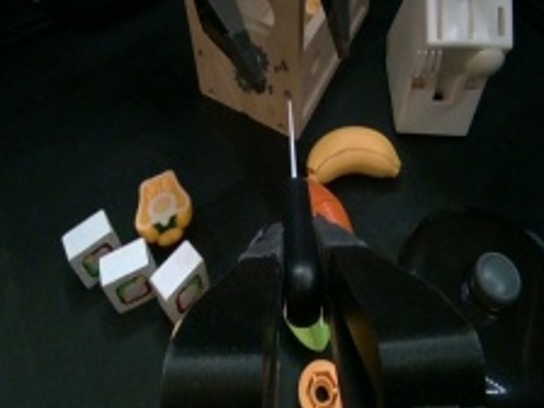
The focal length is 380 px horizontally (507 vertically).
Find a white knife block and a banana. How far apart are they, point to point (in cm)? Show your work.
White knife block: at (445, 40), depth ~ 30.6 cm
Banana: at (350, 149), depth ~ 35.7 cm
Offset across the image ~ 9.1 cm
Depth offset = 35.7 - 30.6 = 5.1 cm
Straight-line distance = sqrt(offset across the image**2 + depth offset**2) = sqrt(9.1**2 + 5.1**2) = 10.4 cm
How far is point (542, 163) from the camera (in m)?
0.37
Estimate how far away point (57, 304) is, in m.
0.32
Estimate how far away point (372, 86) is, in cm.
43.6
